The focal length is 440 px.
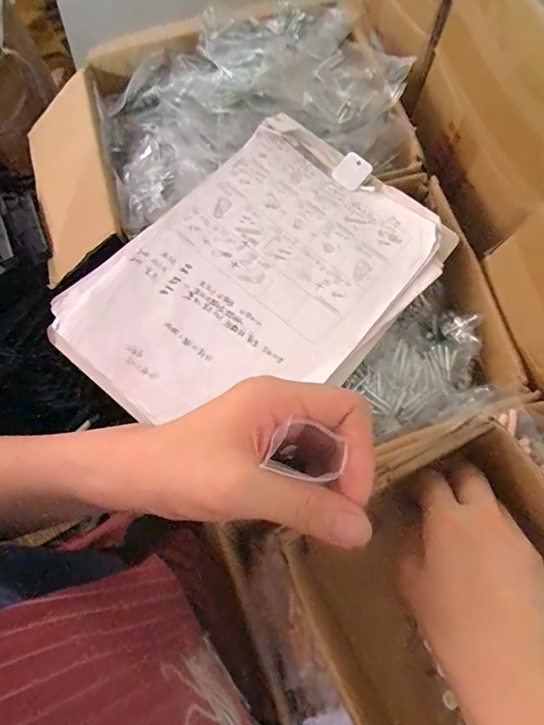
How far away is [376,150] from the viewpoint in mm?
466

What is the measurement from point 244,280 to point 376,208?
0.483 ft

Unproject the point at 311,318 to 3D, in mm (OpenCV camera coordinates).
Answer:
(35, -39, 389)

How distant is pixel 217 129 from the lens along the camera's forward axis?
1.481 ft

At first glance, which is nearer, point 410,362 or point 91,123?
point 410,362

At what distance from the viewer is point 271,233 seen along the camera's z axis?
411 mm

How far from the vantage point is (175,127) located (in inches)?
18.32

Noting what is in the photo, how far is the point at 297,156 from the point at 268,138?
0.03m

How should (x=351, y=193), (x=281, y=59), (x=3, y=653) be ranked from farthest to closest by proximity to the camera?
(x=281, y=59) > (x=351, y=193) > (x=3, y=653)

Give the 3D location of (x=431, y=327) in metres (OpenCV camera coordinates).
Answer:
(0.165, -0.037, 0.453)

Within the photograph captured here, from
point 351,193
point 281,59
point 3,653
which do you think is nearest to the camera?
point 3,653

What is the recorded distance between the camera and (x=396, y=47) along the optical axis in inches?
21.59

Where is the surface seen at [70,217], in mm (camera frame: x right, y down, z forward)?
(-223, -161, 483)

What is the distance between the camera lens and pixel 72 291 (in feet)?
1.29

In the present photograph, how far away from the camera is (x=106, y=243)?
17.38 inches

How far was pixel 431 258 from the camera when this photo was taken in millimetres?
402

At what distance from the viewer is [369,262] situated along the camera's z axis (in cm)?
40.7

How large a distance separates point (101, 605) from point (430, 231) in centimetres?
38.2

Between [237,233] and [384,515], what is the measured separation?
28.1 cm

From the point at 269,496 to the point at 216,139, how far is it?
38.9 cm

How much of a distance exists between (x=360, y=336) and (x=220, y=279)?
136 mm

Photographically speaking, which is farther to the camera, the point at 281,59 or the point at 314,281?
the point at 281,59

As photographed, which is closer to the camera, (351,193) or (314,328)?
(314,328)
